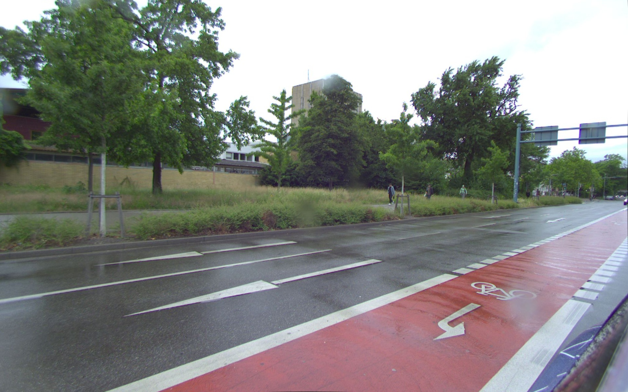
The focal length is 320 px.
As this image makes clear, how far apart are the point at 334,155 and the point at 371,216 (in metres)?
17.7

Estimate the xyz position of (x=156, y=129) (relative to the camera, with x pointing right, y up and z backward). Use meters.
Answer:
(-6.32, 2.48, -13.39)

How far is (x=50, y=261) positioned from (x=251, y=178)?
29133 mm

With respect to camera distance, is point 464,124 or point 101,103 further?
point 464,124

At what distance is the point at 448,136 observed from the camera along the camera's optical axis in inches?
1680

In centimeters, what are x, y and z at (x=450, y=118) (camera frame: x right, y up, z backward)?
(1869, 943, -4323)

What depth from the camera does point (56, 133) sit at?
14433 millimetres

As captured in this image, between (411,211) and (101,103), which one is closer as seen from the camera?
(101,103)

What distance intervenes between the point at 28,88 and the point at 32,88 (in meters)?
0.17

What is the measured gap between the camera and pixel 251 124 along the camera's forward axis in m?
21.3

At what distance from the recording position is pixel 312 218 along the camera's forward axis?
12.2 m

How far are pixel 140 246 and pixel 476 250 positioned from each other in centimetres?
846

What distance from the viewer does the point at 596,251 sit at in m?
8.49

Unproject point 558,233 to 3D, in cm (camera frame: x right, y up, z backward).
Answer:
(966, -153, -1261)

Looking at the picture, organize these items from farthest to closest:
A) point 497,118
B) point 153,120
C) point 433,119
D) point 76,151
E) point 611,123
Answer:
1. point 433,119
2. point 497,118
3. point 611,123
4. point 76,151
5. point 153,120

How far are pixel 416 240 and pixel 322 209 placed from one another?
4.04 m

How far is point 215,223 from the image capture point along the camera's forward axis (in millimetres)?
9917

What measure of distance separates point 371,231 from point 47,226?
11471mm

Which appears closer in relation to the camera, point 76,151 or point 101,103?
point 101,103

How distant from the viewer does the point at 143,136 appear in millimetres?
13343

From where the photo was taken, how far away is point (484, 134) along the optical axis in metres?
38.9

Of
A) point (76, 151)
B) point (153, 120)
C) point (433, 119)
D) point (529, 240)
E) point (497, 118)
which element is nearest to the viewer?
point (529, 240)

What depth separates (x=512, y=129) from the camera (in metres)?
41.2
